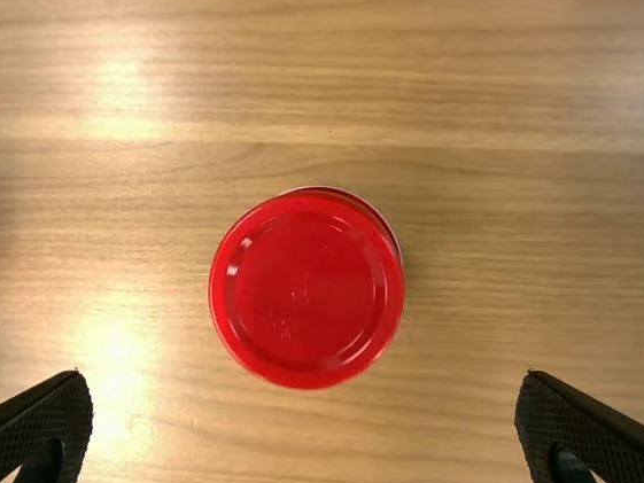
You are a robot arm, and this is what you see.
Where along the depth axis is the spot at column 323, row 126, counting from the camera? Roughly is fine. 253 mm
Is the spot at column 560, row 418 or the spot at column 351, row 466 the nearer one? the spot at column 560, row 418
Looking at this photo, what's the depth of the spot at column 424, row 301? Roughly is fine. 251 mm
